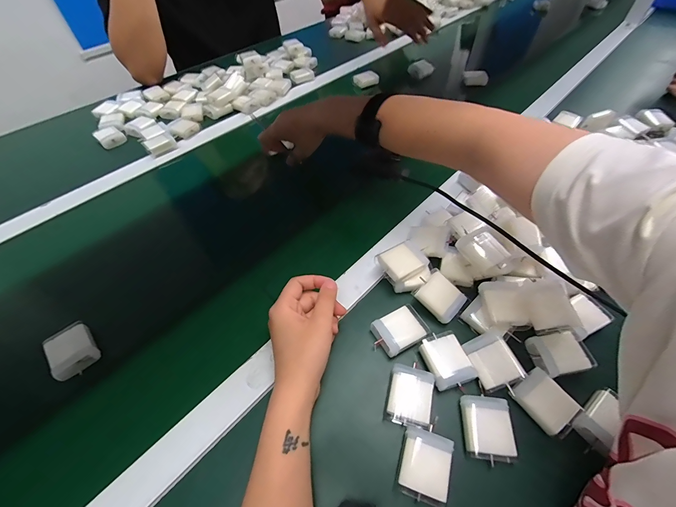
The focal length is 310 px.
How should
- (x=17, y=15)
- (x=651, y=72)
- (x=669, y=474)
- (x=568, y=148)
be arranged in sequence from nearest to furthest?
(x=669, y=474) < (x=568, y=148) < (x=651, y=72) < (x=17, y=15)

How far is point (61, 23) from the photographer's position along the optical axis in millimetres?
1177

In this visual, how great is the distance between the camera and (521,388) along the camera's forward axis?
0.997 feet

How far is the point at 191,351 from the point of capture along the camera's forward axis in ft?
1.779

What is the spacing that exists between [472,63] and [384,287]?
1523 mm

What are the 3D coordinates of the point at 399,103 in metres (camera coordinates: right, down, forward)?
(0.069, -0.168, 0.347)

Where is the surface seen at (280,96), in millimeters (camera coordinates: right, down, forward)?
(-129, -352, 695)

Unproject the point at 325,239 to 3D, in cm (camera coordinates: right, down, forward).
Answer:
(-2.6, -2.8, 62.9)

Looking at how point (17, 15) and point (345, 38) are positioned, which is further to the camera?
point (17, 15)

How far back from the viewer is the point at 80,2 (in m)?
1.166

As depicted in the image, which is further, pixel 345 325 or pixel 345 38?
pixel 345 38

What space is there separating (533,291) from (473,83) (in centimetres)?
58.3

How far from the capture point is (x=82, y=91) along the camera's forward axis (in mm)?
1284

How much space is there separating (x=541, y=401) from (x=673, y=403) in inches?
4.52

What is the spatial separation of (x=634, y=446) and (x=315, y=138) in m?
0.454

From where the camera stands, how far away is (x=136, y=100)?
66.9 centimetres

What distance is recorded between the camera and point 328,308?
30.8 cm

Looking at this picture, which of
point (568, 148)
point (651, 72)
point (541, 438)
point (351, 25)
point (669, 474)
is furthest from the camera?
point (351, 25)

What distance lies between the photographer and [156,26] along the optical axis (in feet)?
2.218

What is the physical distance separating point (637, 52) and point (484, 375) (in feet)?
3.364

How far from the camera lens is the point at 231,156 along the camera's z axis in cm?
94.5

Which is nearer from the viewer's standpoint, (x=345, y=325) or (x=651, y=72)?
(x=345, y=325)

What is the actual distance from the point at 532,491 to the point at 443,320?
0.164 metres
